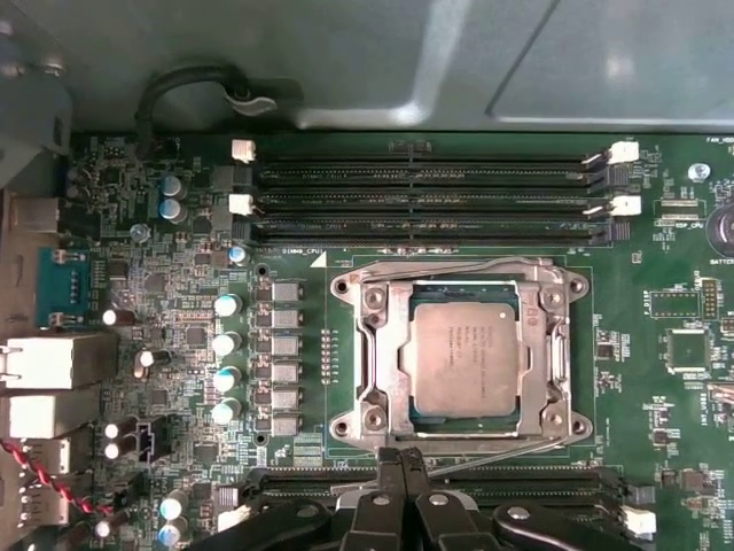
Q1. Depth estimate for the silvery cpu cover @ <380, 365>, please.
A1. roughly 6.9 in

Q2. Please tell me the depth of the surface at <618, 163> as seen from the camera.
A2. roughly 6.7 in

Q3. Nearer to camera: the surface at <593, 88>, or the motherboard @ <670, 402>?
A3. the surface at <593, 88>

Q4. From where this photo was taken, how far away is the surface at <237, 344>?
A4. roughly 7.0 in

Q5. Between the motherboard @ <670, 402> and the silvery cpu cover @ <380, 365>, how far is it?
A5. roughly 4.6 in

